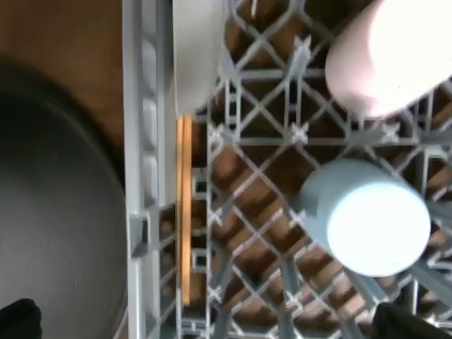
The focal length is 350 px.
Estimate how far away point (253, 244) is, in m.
0.32
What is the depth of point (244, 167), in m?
0.31
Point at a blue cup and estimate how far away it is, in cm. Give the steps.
Location: (365, 218)
Edge pixels: (332, 255), (396, 177)
Size in the image = sqrt((396 - 332)**2 + (255 - 177)**2) = 101 px
Actual size ~ 5.9 cm
Depth = focal length * actual size / size in the image = 350 * 5.9 / 101 = 20.4 cm
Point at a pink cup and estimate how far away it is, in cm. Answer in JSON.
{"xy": [401, 48], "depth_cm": 18.7}
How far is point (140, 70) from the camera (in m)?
0.23
